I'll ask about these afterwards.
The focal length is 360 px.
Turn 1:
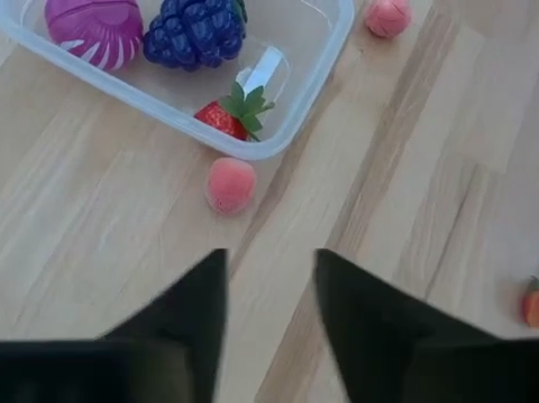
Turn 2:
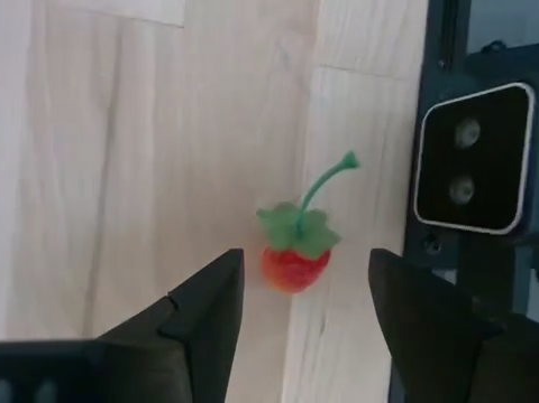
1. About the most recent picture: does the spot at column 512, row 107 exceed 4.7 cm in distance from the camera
yes
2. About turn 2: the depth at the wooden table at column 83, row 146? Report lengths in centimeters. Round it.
12 cm
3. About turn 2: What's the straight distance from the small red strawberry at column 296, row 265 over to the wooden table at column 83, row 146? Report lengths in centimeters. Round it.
8 cm
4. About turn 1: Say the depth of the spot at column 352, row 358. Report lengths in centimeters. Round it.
8 cm
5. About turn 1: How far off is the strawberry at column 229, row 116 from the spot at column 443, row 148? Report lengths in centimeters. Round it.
15 cm
